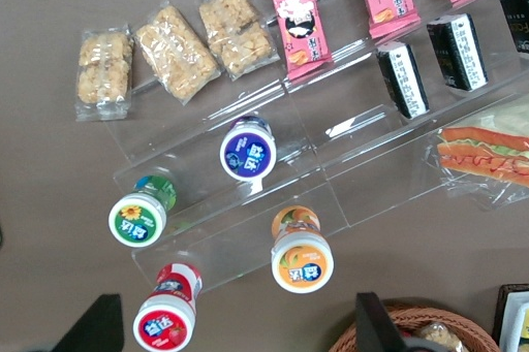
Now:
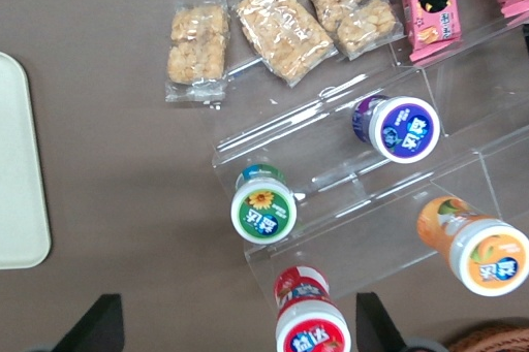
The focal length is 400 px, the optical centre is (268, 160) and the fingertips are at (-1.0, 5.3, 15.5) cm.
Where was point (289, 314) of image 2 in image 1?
[143, 305]
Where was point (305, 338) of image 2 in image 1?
[154, 324]
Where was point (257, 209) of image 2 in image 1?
[129, 220]
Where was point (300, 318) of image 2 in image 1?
[149, 309]
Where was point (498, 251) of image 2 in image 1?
[302, 258]
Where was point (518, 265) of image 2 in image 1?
[320, 269]
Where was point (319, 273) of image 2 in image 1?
[191, 268]
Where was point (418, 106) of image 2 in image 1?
[255, 135]
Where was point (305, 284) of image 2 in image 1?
[171, 279]
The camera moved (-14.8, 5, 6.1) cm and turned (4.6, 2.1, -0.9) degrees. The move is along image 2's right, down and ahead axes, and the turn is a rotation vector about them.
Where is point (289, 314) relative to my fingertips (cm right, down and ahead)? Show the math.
Match in image 1: (143, 305)
Lens distortion: small
With the camera's turn undone = (143, 305) rotated by (-4.6, -2.1, 0.9) degrees = (120, 342)
Parallax in x = 120 - 289 = -169 px
Pixels from centre = 120 - 268 = -148 px
Depth = (focal length × move right - pixels from centre × move ahead) / parallax = (400 × (-14.8) - (-148) × 6.1) / (-169) = (-5920 - (-902.8)) / (-169) = -5017.2 / (-169) = 29.7 cm
Right of the camera = (x - centre x) × depth / focal length = (289 - 268) × 29.7 / 400 = 1.6 cm
Down from the camera = (y - centre y) × depth / focal length = (314 - 160) × 29.7 / 400 = 11.4 cm
From the fingertips = (right, down, depth) - fingertips = (1.6, 11.4, 29.7) - (-1.0, 5.3, 15.5) = (2.6, 6.1, 14.2) cm
Would the fingertips close on that exact spot? no
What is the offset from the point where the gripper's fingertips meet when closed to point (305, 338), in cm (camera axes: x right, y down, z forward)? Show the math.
Match in image 1: (154, 324)
Lens distortion: small
With the camera's turn undone = (154, 324) rotated by (-4.6, -2.1, 0.9) degrees = (130, 363)
Parallax in x = 130 - 305 = -175 px
Pixels from centre = 130 - 268 = -138 px
Depth = (focal length × move right - pixels from centre × move ahead) / parallax = (400 × (-14.8) - (-138) × 6.1) / (-175) = (-5920 - (-841.8)) / (-175) = -5078.2 / (-175) = 29.0 cm
Right of the camera = (x - centre x) × depth / focal length = (305 - 268) × 29.0 / 400 = 2.7 cm
Down from the camera = (y - centre y) × depth / focal length = (338 - 160) × 29.0 / 400 = 12.9 cm
From the fingertips = (right, down, depth) - fingertips = (2.7, 12.9, 29.0) - (-1.0, 5.3, 15.5) = (3.7, 7.6, 13.5) cm
Would the fingertips close on that exact spot? no
